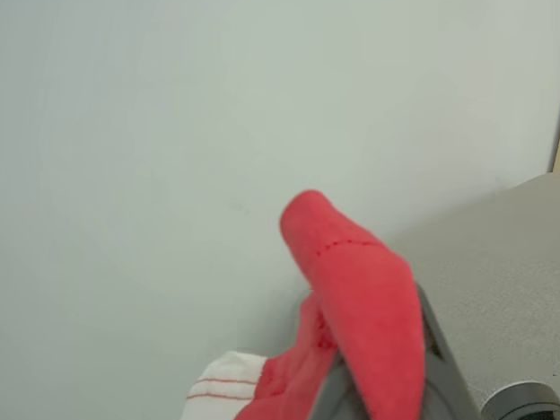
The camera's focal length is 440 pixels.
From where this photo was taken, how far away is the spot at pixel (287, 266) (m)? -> About 0.79 meters
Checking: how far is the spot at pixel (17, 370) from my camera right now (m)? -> About 0.56 meters
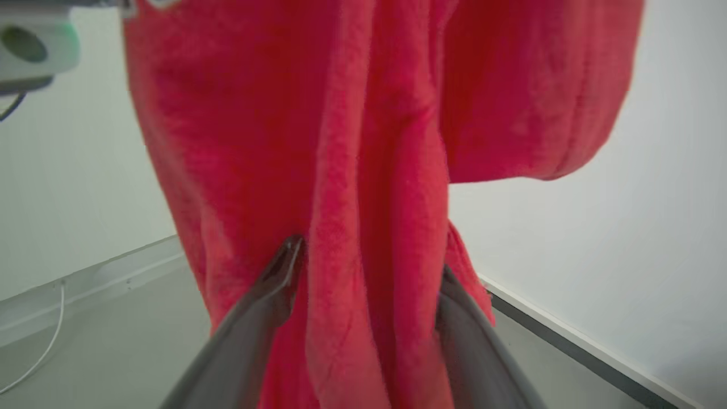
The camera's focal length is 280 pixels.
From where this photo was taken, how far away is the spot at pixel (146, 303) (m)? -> About 0.60 meters
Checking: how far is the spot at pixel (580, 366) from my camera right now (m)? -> About 0.57 meters
